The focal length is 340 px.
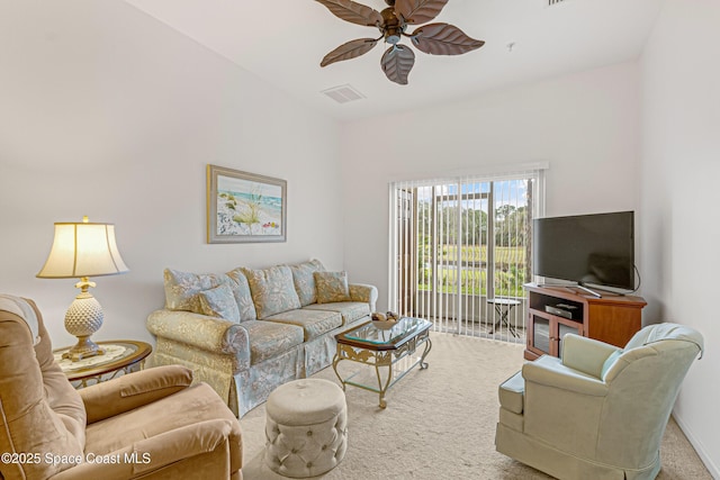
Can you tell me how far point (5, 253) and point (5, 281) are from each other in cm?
17

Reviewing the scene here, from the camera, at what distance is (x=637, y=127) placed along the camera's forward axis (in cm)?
353

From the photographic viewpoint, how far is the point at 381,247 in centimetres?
504

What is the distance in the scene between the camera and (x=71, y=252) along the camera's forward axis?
1974 mm

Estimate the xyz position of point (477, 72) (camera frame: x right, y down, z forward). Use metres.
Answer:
(1.28, -1.83, 3.71)

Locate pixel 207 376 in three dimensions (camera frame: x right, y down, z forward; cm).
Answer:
(-113, 101, 251)

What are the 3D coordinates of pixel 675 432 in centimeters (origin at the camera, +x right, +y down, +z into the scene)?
(213, 130, 229)

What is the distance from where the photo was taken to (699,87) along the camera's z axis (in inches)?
83.6

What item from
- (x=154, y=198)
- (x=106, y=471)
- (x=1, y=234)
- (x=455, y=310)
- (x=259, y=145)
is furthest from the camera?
(x=455, y=310)

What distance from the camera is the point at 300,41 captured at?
10.3 ft

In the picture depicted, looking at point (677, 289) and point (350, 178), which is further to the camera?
point (350, 178)

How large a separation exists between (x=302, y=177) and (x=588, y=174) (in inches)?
134

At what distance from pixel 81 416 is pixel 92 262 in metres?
0.91

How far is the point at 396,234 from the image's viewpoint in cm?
503

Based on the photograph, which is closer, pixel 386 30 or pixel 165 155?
pixel 386 30

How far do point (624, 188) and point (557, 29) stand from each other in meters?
1.81

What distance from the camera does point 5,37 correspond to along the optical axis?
207 cm

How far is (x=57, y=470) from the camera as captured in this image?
1064 mm

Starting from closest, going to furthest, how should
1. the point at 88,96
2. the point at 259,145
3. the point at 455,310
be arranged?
the point at 88,96
the point at 259,145
the point at 455,310

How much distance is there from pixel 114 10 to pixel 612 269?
15.0 ft

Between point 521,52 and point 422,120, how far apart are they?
159cm

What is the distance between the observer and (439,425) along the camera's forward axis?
7.72 feet
